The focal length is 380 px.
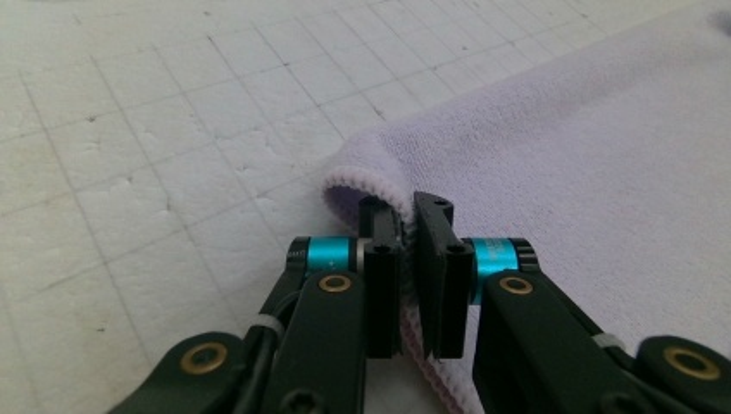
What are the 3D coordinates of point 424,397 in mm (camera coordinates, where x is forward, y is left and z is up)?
(83, -13, -43)

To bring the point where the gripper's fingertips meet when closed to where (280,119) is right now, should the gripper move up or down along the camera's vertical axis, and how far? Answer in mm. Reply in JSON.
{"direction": "up", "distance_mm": 38}

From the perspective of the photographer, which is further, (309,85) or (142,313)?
(309,85)

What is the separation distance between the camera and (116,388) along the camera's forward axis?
0.263 feet

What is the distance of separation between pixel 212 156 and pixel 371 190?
57mm

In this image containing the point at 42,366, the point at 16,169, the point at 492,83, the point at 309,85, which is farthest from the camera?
the point at 492,83

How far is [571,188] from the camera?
0.137 metres

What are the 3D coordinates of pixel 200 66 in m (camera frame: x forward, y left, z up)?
(0.134, 0.060, 0.051)

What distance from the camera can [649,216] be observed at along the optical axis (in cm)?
14.0

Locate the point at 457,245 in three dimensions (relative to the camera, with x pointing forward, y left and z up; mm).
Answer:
(76, -19, -8)

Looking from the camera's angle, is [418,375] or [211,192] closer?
[418,375]

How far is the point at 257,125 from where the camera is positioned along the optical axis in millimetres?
127

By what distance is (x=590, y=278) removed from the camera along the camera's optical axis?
0.363 ft

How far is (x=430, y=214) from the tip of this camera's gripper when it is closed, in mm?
27

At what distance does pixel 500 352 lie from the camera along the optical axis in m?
0.064

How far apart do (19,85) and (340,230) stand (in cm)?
10.8

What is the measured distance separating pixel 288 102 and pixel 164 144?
4.4cm

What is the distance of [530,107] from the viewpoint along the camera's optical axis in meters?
0.156

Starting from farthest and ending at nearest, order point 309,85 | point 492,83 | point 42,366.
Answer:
point 492,83 → point 309,85 → point 42,366

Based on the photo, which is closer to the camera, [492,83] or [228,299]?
[228,299]

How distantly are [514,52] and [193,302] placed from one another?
18.5 cm

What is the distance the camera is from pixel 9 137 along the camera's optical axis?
0.104m

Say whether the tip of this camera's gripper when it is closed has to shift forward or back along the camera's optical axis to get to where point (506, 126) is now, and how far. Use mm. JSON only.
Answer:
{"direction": "forward", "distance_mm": 31}

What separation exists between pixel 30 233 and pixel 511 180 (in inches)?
5.51

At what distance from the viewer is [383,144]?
113 mm

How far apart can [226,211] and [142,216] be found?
0.071ft

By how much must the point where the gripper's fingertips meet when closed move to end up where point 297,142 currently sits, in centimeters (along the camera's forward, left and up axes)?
(1.4, 3.3, 2.9)
